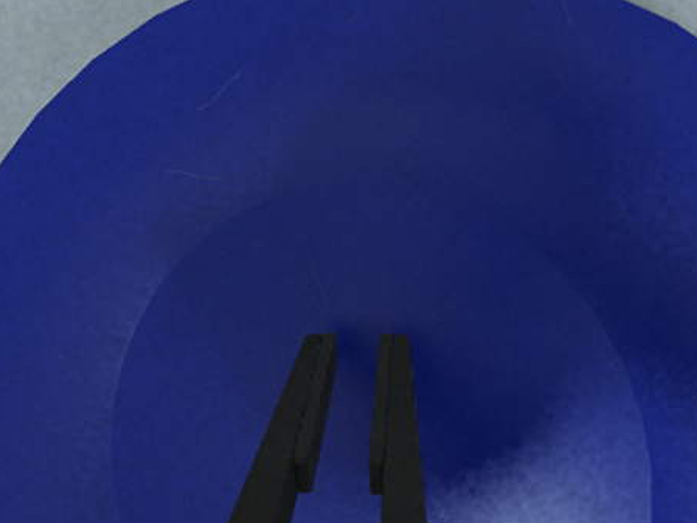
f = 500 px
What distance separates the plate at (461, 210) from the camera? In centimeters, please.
around 9.1 cm
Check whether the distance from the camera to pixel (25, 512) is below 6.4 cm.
no
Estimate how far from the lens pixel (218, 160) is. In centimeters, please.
around 10.1 cm
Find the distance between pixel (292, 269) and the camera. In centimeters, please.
around 10.1 cm
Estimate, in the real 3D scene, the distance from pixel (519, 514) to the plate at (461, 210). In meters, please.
around 0.055 m
